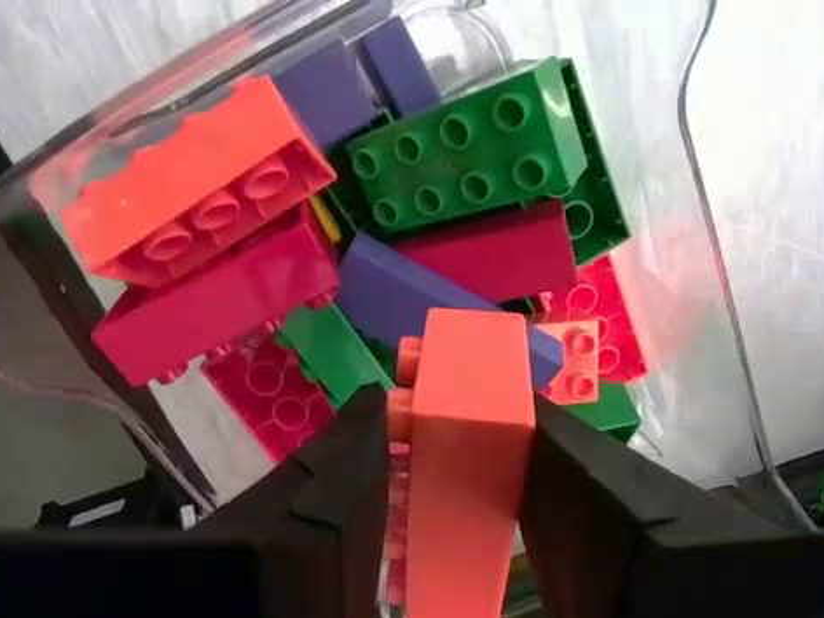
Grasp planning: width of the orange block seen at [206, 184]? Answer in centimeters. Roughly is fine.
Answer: 3 centimeters.
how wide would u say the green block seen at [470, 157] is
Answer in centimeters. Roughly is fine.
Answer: 3 centimeters.
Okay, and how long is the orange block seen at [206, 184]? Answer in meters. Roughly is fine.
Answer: 0.06 meters.
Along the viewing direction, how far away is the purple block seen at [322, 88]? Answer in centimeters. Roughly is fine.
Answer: 17 centimeters.
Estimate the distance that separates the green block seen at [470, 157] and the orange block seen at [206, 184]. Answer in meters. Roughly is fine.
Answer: 0.07 meters.
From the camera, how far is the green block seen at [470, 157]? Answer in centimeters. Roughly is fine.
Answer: 16 centimeters.
